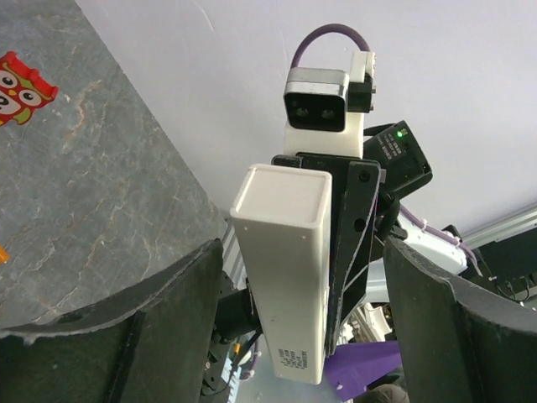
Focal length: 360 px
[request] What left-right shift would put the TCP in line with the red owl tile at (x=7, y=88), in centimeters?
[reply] left 27.9 cm
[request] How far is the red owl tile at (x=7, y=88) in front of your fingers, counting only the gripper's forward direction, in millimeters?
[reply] ~218 mm
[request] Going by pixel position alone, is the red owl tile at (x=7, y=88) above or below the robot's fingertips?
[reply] above
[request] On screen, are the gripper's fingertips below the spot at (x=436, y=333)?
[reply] no
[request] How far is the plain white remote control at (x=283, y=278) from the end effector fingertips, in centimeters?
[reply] ~2.0 cm
